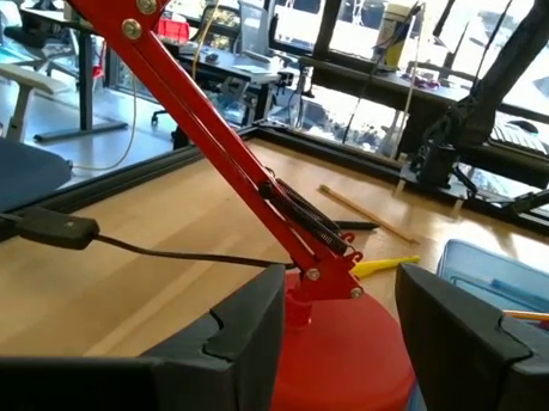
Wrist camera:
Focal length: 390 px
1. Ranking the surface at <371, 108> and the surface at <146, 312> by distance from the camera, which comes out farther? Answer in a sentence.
That's the surface at <371, 108>.
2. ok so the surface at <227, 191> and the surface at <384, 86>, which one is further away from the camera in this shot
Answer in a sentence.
It's the surface at <384, 86>.
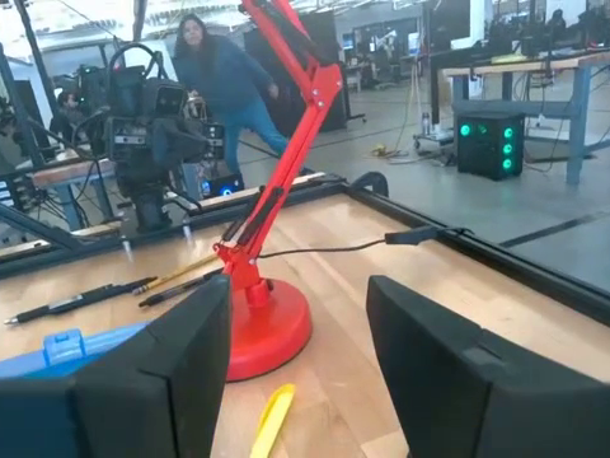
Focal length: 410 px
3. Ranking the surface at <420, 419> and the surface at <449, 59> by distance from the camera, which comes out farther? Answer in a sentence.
That's the surface at <449, 59>.
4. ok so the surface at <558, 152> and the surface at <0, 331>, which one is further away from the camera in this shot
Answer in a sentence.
It's the surface at <558, 152>.
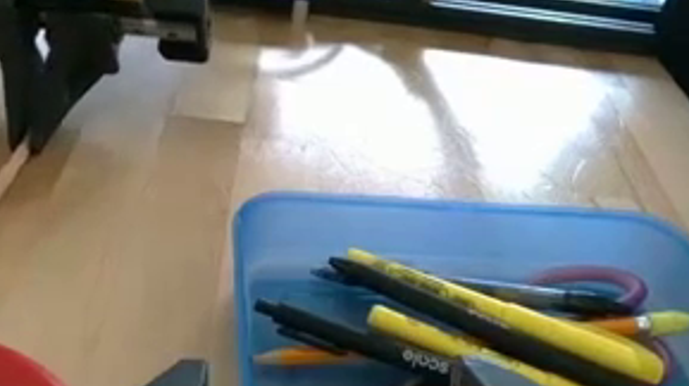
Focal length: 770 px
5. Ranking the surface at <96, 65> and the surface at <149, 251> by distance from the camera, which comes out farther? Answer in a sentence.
That's the surface at <96, 65>.
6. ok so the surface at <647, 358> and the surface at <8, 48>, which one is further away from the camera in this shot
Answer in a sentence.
It's the surface at <8, 48>.
